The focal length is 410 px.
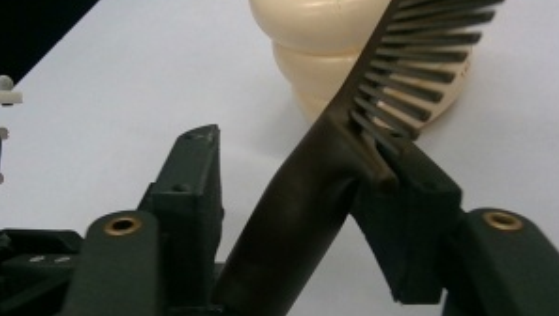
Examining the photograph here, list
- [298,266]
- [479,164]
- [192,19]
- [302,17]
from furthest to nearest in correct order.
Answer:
[192,19] → [479,164] → [302,17] → [298,266]

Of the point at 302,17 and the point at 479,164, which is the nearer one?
the point at 302,17

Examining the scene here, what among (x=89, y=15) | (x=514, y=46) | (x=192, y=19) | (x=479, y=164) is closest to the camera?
(x=479, y=164)

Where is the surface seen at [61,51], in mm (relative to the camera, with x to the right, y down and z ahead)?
(-267, -130, 487)

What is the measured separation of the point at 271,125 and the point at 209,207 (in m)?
0.194

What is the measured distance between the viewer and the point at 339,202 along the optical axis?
8.2 cm

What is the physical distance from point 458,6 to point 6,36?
953mm

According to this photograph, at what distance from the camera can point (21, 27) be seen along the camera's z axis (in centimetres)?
81.8

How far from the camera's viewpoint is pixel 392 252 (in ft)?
0.277

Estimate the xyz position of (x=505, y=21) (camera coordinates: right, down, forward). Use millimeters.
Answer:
(138, -84, 259)

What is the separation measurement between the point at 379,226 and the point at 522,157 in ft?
0.477

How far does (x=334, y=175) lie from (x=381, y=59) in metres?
0.025

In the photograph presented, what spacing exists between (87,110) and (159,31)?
0.373 feet

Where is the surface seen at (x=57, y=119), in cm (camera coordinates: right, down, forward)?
(-21.9, -3.8, 39.1)

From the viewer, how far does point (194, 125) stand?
0.307 metres

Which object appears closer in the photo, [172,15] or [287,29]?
[287,29]

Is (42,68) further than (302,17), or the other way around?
(42,68)

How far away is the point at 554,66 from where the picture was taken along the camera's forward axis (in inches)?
8.88

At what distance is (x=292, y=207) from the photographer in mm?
81

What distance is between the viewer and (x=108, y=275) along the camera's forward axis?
6.0 centimetres

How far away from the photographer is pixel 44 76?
46.2 centimetres

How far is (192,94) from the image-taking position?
0.332m

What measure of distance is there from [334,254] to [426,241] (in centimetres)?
12.8
